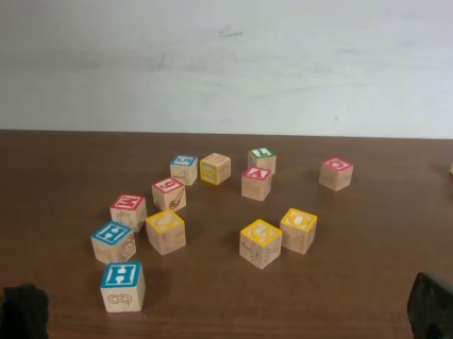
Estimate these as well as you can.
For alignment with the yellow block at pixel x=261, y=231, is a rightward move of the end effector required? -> yes
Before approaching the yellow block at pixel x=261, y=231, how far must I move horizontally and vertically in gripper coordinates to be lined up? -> 42 millimetres to the right, 123 millimetres down.
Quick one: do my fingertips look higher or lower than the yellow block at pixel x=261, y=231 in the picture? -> Lower.
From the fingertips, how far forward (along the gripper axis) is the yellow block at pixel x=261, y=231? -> Approx. 210 millimetres.
